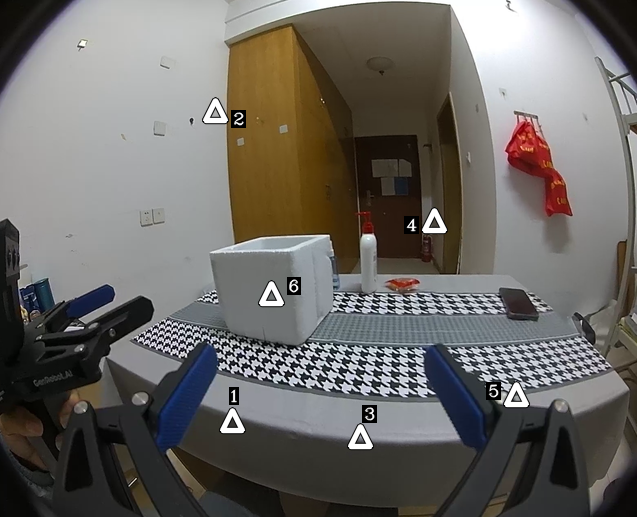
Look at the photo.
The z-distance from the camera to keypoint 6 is 387 millimetres.
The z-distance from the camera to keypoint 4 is 3450 millimetres.
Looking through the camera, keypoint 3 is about 208 millimetres away.
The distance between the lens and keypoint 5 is 205 millimetres.
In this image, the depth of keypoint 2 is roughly 1538 millimetres.
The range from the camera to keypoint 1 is 245 millimetres.
